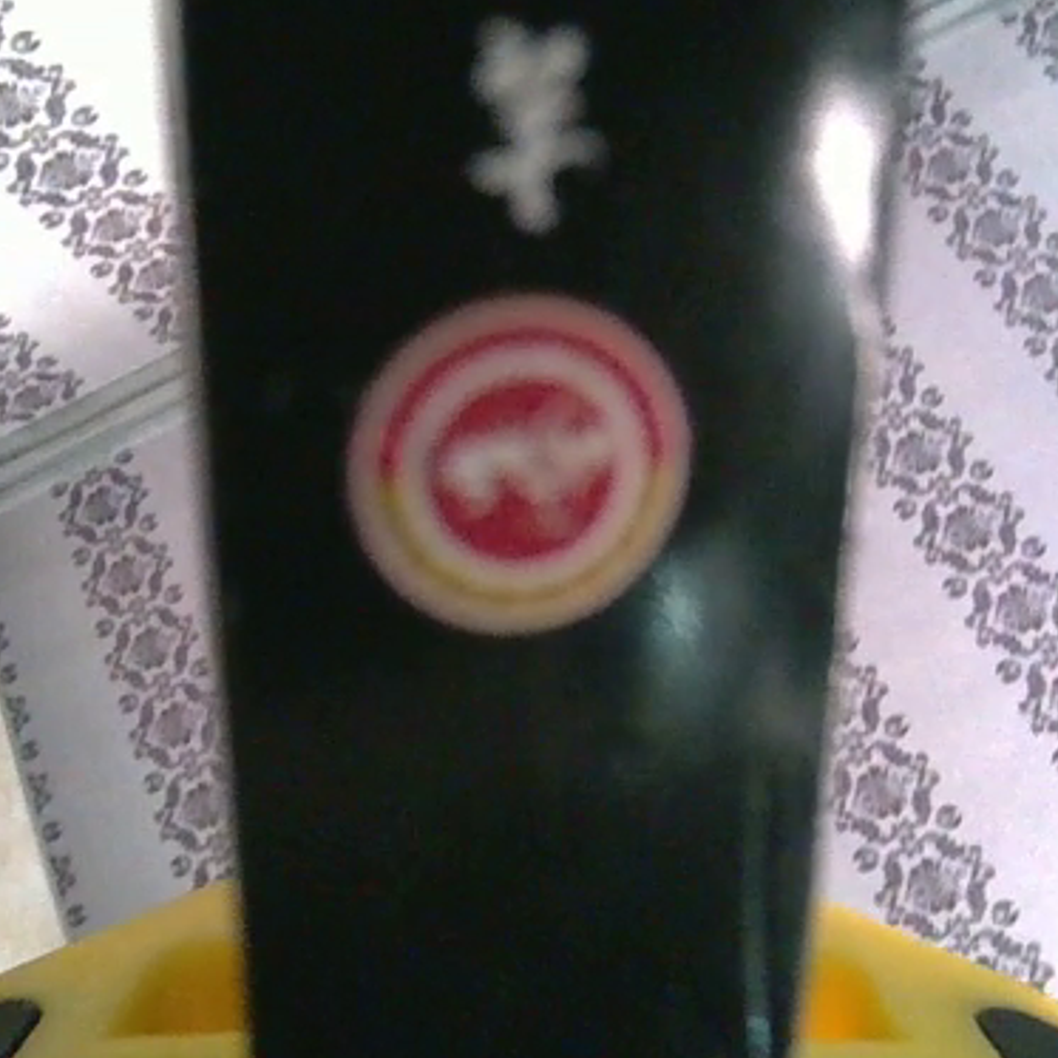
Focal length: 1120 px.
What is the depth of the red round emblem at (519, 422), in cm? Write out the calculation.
True span ≈ 1.4 cm
Opposite edges: (519, 299), (519, 631)
Span in the image = 631 - 299 = 332 px
Distance = focal length · true span / span in the image = 1120 · 1.4 / 332 = 4.7 cm
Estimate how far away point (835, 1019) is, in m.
0.064
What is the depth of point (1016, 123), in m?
0.802
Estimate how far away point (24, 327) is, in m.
0.741
